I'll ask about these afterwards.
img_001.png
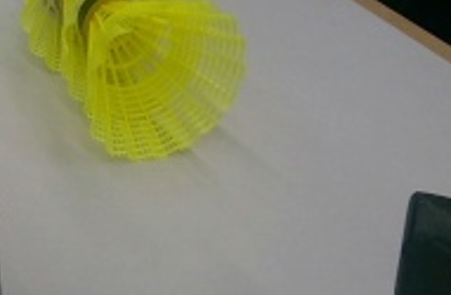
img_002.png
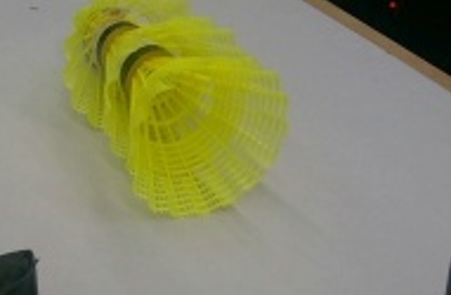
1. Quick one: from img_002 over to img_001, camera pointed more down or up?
down
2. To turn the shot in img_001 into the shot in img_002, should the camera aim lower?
no
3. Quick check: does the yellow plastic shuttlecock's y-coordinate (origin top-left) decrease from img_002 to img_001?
yes
